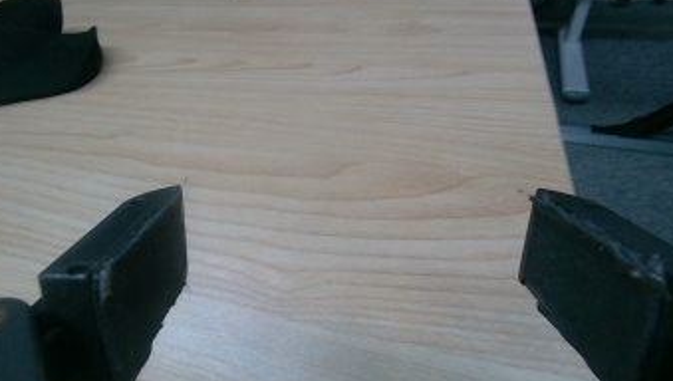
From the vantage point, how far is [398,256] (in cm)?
16.2

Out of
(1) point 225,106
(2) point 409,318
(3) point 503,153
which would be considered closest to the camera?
(2) point 409,318

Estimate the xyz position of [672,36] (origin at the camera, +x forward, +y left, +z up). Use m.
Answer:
(1.732, -1.288, 0.593)

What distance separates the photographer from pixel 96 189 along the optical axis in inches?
7.80

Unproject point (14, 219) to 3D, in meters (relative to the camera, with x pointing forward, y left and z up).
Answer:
(0.185, 0.145, -0.013)

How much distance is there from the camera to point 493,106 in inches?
9.31

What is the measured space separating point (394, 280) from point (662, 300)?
0.314 ft

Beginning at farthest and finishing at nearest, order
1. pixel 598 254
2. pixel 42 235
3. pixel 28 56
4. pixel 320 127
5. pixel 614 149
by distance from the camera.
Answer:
pixel 614 149
pixel 28 56
pixel 320 127
pixel 42 235
pixel 598 254

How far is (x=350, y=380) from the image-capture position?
12.8 cm

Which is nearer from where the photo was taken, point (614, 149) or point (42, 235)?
point (42, 235)

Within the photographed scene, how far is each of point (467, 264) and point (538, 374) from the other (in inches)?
1.65

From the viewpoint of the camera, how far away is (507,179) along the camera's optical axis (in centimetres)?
19.2

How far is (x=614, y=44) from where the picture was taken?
1709 mm

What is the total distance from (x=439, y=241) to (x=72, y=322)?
13.2cm

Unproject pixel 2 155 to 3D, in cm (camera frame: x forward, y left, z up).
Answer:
(22.4, 18.2, 1.9)

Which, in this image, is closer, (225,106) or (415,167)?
(415,167)

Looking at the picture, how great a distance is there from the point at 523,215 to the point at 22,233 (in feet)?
0.691

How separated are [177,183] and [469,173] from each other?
0.134 m

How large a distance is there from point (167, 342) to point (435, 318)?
3.48 inches

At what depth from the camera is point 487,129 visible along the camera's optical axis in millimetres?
220

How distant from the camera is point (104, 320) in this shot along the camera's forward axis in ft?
0.204

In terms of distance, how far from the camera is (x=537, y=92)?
0.802 ft

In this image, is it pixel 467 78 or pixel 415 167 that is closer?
pixel 415 167
